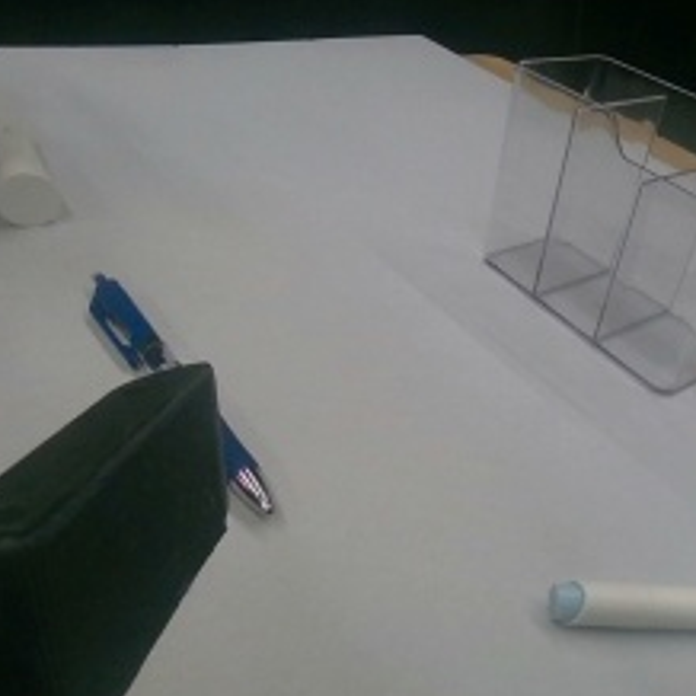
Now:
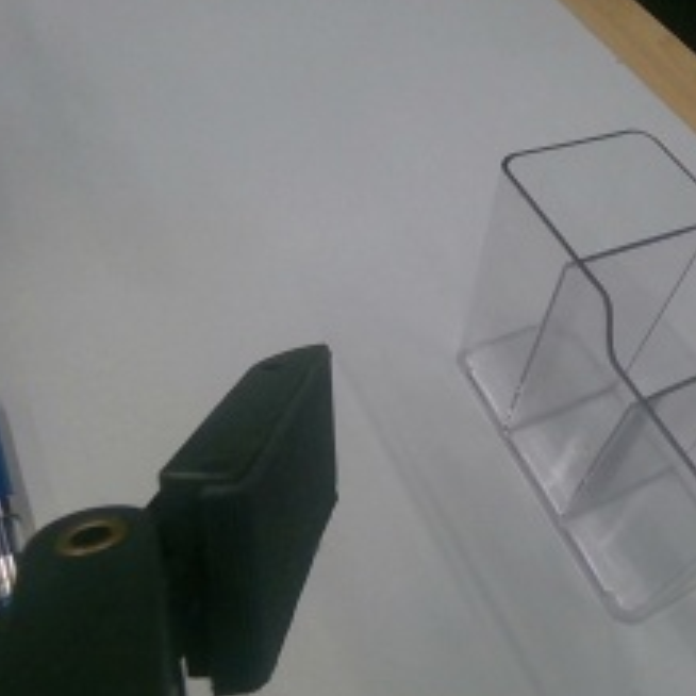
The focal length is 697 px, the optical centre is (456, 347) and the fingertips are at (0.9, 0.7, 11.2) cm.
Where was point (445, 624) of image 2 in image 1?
[525, 402]
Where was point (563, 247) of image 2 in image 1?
[572, 100]
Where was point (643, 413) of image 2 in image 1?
[659, 183]
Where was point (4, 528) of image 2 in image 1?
[154, 355]
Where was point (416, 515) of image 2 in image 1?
[482, 345]
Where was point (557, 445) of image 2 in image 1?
[577, 302]
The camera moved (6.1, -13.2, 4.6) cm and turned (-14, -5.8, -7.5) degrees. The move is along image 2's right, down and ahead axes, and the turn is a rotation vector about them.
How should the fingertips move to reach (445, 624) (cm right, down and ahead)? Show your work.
Same point in image 1: (525, 402)
Lens distortion: small
Corrected for the turn = (525, 402) rotated by (14, 5.8, 7.5) degrees = (602, 244)
Parallax in y = 244 − 624 = -380 px
Pixels from centre = 244 − 347 = -103 px
Depth = (focal length × move down − pixels from centre × move ahead) / parallax = (697 × (-13.2) − (-103) × 4.6) / (-380) = (-9200.4 − (-473.8)) / (-380) = -8726.6 / (-380) = 23.0 cm
Right of the camera = (x − centre x) × depth / focal length = (445 − 456) × 23.0 / 697 = -0.4 cm
Down from the camera = (y − centre y) × depth / focal length = (624 − 347) × 23.0 / 697 = 9.1 cm
From the fingertips = (right, down, depth) − fingertips = (-0.4, 9.1, 23.0) − (0.9, 0.7, 11.2) = (-1.3, 8.4, 11.8) cm
Would closing now pinch that exact spot? no
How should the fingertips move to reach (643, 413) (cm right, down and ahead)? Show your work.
Same point in image 1: (659, 183)
Lens distortion: small
Corrected for the turn = (659, 183) rotated by (14, 5.8, 7.5) degrees = (796, 16)
Parallax in y = 16 − 413 = -397 px
Pixels from centre = 16 − 347 = -331 px
Depth = (focal length × move down − pixels from centre × move ahead) / parallax = (697 × (-13.2) − (-331) × 4.6) / (-397) = (-9200.4 − (-1522.6)) / (-397) = -7677.8 / (-397) = 19.3 cm
Right of the camera = (x − centre x) × depth / focal length = (643 − 456) × 19.3 / 697 = 5.2 cm
Down from the camera = (y − centre y) × depth / focal length = (413 − 347) × 19.3 / 697 = 1.8 cm
From the fingertips = (right, down, depth) − fingertips = (5.2, 1.8, 19.3) − (0.9, 0.7, 11.2) = (4.3, 1.1, 8.1) cm
Would closing now pinch that exact spot? no
